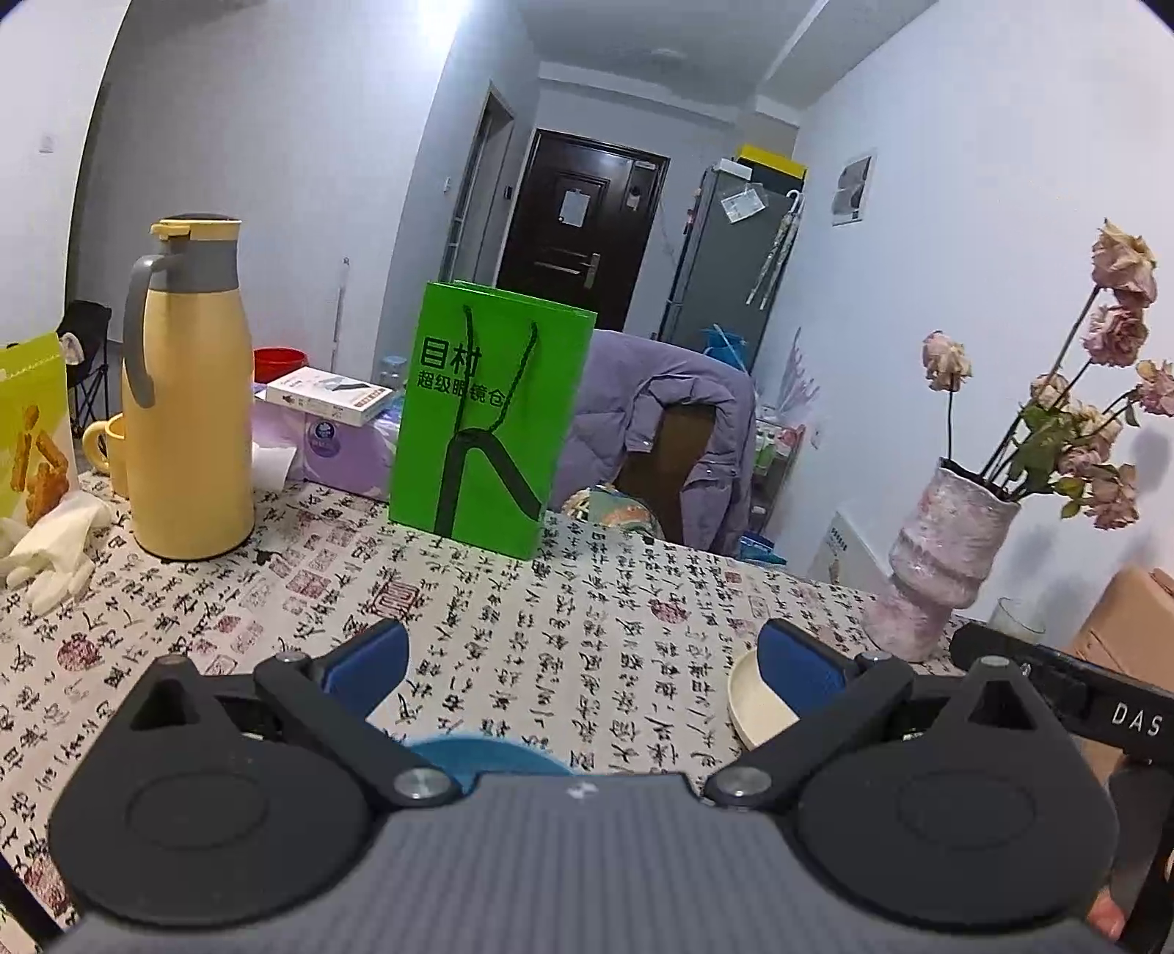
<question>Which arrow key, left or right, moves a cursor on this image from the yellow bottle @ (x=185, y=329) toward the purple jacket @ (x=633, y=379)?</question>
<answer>right</answer>
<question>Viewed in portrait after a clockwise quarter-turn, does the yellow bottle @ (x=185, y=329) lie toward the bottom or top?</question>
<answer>top</answer>
